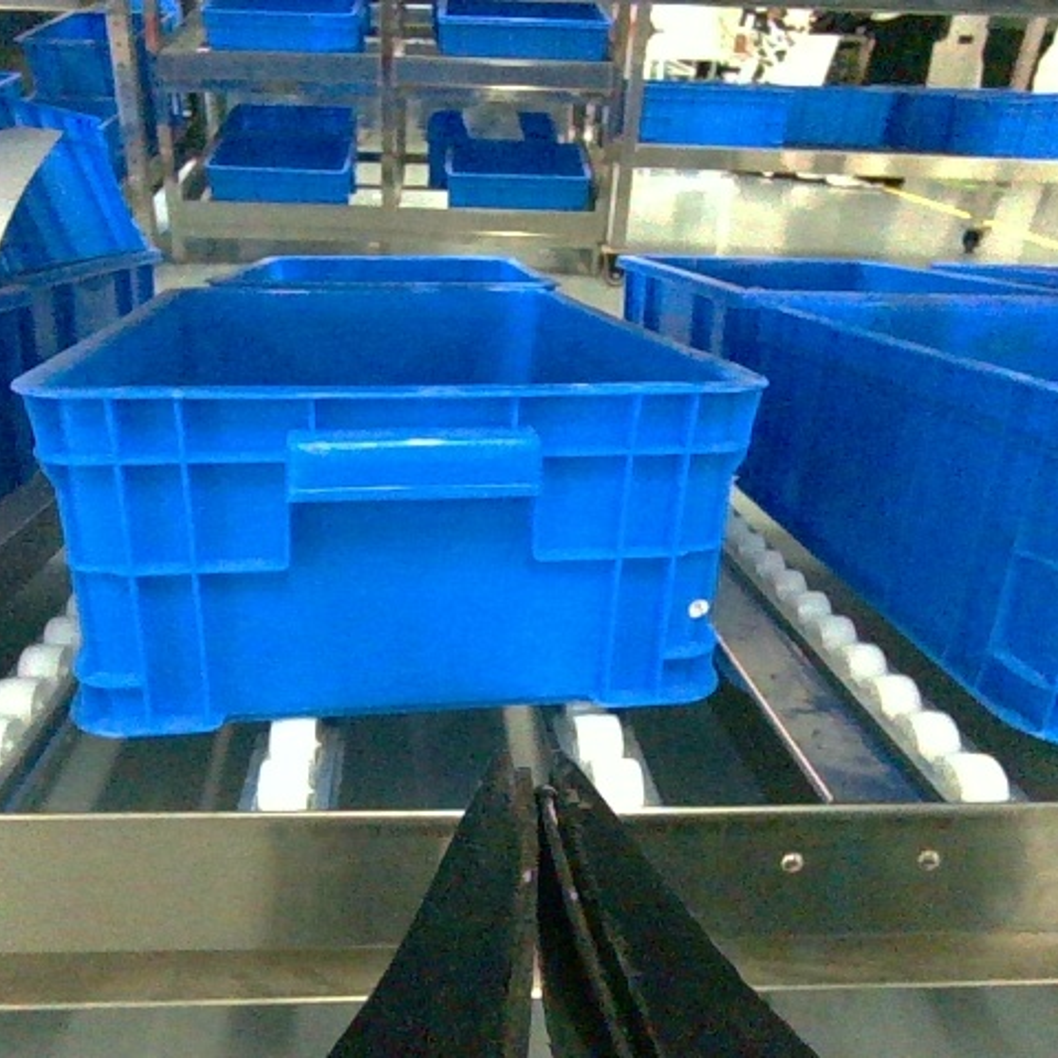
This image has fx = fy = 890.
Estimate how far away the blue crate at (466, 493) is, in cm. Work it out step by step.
Actual size ≈ 29.0 cm
Edges: (62, 518), (730, 477)
Size in pixels = √((730 - 62)² + (518 - 477)²) = 669 px
Distance from the camera = focal length × actual size / size in pixels = 890 × 29.0 / 669 = 38.6 cm
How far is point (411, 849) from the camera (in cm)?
34.0
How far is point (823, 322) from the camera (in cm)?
61.4
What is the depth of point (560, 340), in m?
0.692
